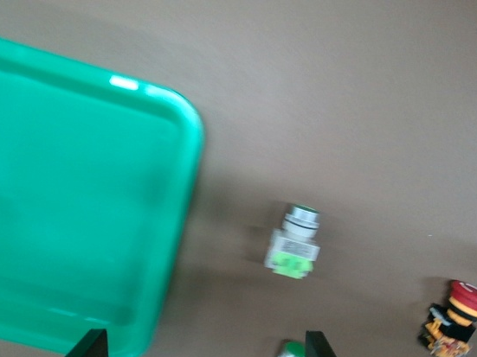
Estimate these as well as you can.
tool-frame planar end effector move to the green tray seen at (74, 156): 5.2 inches to the left; 3.9 inches up
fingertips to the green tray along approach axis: 6.0 inches
